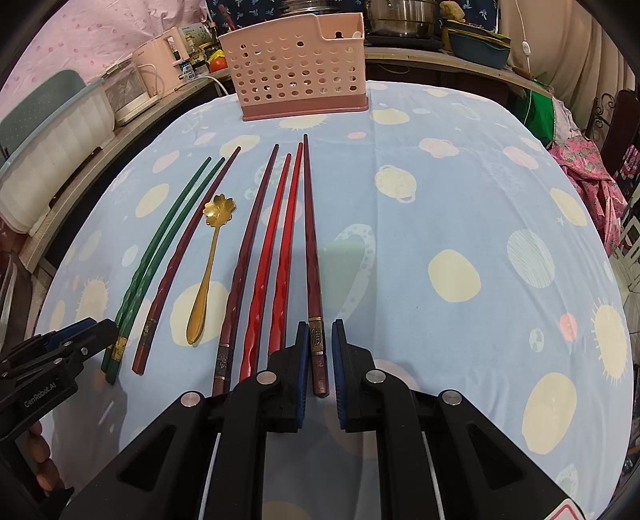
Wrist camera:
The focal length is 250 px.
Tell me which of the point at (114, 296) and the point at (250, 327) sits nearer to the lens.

point at (250, 327)

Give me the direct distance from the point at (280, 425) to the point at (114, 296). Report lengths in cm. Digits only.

19.7

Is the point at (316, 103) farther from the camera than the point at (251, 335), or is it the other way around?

point at (316, 103)

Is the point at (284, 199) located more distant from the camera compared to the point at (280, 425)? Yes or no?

yes

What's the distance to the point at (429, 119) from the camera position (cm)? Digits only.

24.7

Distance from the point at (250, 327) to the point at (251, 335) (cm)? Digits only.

0.5

